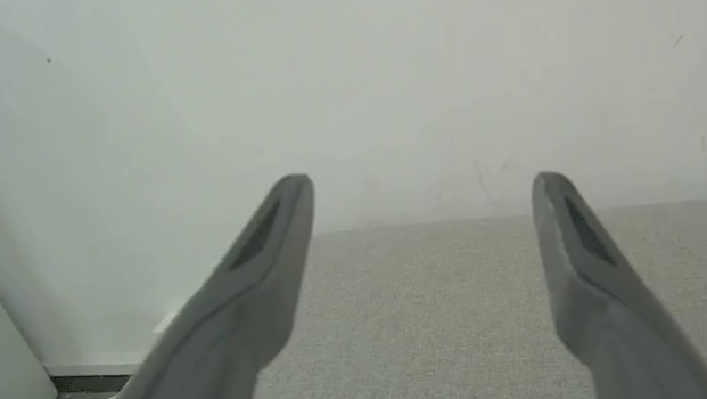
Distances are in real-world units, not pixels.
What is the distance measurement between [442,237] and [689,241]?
211 mm

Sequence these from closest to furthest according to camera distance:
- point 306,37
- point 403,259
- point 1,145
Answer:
point 403,259 < point 306,37 < point 1,145

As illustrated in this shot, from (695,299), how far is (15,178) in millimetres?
812

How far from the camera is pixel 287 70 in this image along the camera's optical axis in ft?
2.112

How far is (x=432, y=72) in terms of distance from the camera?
604 mm

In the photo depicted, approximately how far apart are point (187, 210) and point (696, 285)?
611 millimetres

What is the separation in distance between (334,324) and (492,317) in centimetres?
12.7

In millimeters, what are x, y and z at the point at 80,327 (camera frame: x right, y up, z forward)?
(-401, -185, 931)

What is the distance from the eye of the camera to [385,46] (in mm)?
603

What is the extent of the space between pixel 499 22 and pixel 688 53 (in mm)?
201

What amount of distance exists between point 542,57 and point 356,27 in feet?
0.675

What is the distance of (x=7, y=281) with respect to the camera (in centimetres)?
91.6

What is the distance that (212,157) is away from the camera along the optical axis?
0.727 m

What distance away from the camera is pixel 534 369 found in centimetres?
35.6

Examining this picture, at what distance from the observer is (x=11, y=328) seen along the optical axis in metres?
0.909

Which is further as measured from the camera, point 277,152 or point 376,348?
point 277,152

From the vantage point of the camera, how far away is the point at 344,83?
63.7 cm

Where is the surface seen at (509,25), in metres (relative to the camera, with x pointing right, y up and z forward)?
(0.163, 0.182, 0.555)

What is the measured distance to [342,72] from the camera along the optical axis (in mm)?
631

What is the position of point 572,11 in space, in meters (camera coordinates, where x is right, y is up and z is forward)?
(0.224, 0.192, 0.531)

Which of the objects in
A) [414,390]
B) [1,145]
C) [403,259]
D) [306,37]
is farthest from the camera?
[1,145]

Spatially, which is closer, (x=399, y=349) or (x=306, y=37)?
(x=399, y=349)
